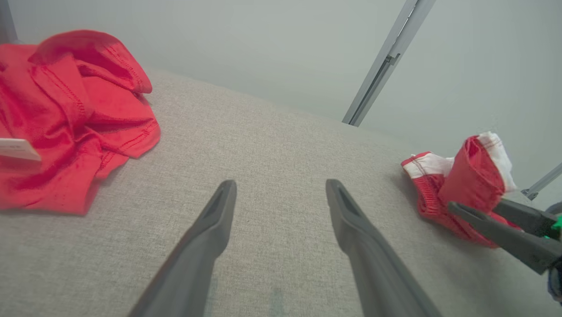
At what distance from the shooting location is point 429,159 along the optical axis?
0.910 feet

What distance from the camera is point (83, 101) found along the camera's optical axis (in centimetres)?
18.9

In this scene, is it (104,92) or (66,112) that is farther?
(104,92)

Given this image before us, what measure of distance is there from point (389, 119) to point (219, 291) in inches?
31.15

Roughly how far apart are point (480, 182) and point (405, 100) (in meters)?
0.606

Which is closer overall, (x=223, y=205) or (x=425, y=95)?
(x=223, y=205)

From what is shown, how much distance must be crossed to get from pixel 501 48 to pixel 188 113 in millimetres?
888

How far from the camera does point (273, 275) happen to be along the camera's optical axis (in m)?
0.163

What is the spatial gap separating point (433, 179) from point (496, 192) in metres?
0.063

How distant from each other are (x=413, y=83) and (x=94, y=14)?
0.900 meters

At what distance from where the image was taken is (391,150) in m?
0.406

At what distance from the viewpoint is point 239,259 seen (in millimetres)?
164

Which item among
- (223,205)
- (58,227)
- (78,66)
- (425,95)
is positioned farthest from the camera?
(425,95)

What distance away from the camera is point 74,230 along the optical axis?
5.65 inches

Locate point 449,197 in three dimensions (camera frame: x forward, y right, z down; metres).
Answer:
(0.236, 0.184, 0.042)

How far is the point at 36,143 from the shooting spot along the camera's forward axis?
164 millimetres

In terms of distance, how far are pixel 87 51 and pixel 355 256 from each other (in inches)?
12.02

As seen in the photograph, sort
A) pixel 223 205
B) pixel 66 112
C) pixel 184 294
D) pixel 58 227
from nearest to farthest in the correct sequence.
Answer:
1. pixel 184 294
2. pixel 223 205
3. pixel 58 227
4. pixel 66 112

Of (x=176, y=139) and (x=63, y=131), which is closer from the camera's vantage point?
(x=63, y=131)

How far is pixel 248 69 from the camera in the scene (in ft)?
2.160

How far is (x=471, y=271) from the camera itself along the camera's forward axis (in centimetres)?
22.2

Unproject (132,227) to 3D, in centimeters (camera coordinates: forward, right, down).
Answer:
(15.7, -10.6, 4.9)

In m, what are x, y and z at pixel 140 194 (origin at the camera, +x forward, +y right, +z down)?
(0.178, -0.112, 0.029)
